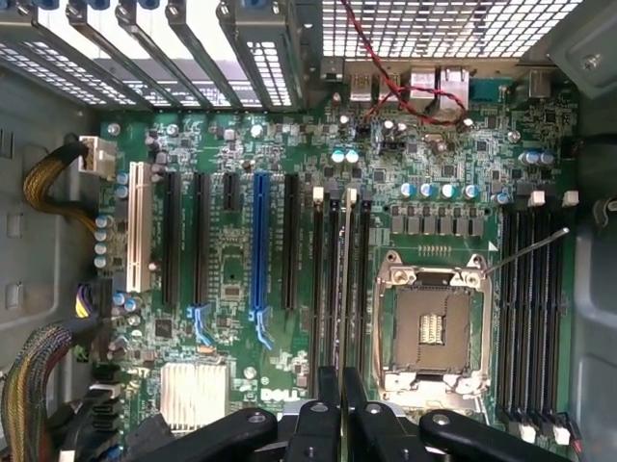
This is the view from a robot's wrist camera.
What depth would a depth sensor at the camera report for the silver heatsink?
25.3 centimeters from the camera.
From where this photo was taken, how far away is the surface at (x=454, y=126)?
Somewhere near 25.2 centimeters.
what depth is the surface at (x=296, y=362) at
Roughly 25.9 centimeters from the viewpoint.
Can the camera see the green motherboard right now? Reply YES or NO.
YES
